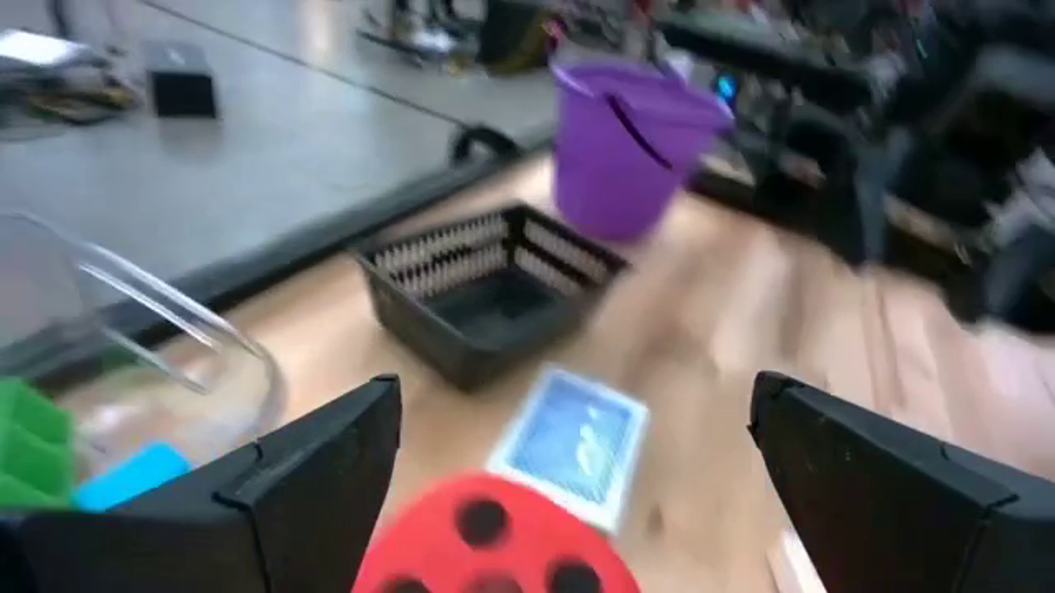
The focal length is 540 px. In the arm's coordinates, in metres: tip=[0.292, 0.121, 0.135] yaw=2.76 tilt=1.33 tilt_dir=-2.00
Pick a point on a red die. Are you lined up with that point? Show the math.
Red die: pixel (497, 536)
Going straight down, the gripper lands at: (520, 577)
Offset right in the picture ≈ -0.008 m
Offset up in the picture ≈ 0.012 m
Picture right, in the arm's axes = (cos(yaw), sin(yaw)) = (cos(2.76), sin(2.76)) = (-0.928, 0.372)
Picture up, in the arm's axes = (-sin(yaw), cos(yaw)) = (-0.372, -0.928)
Move = offset right × picture right + offset up × picture up = -0.008 × (-0.928, 0.372) + 0.012 × (-0.372, -0.928) = (0.003, -0.014) m
Goal = tip + move = (0.292, 0.121) + (0.003, -0.014) = (0.295, 0.107) m
Length of the move = √(0.003² + (-0.014)²) = 0.014 m
Lined up (within 0.02 m)? 0.014 < 0.02, so yes
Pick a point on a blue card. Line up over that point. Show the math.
Blue card: pixel (569, 435)
Going straight down, the gripper lands at: (520, 577)
Offset right in the picture ≈ 0.034 m
Offset up in the picture ≈ 0.113 m
Picture right, in the arm's axes = (cos(yaw), sin(yaw)) = (cos(2.76), sin(2.76)) = (-0.928, 0.372)
Picture up, in the arm's axes = (-sin(yaw), cos(yaw)) = (-0.372, -0.928)
Move = offset right × picture right + offset up × picture up = 0.034 × (-0.928, 0.372) + 0.113 × (-0.372, -0.928) = (-0.074, -0.092) m
Goal = tip + move = (0.292, 0.121) + (-0.074, -0.092) = (0.218, 0.029) m
Length of the move = √((-0.074)² + (-0.092)²) = 0.118 m
Already lined up (within 0.02 m)? 0.118 ≥ 0.02, so no
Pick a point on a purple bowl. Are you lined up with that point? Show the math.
Purple bowl: pixel (627, 139)
Going straight down, the gripper lands at: (520, 577)
Offset right in the picture ≈ 0.075 m
Offset up in the picture ≈ 0.350 m
Picture right, in the arm's axes = (cos(yaw), sin(yaw)) = (cos(2.76), sin(2.76)) = (-0.928, 0.372)
Picture up, in the arm's axes = (-sin(yaw), cos(yaw)) = (-0.372, -0.928)
Move = offset right × picture right + offset up × picture up = 0.075 × (-0.928, 0.372) + 0.350 × (-0.372, -0.928) = (-0.200, -0.297) m
Goal = tip + move = (0.292, 0.121) + (-0.200, -0.297) = (0.092, -0.176) m
Length of the move = √((-0.200)² + (-0.297)²) = 0.358 m
Lined up (within 0.02 m)? 0.358 ≥ 0.02, so no
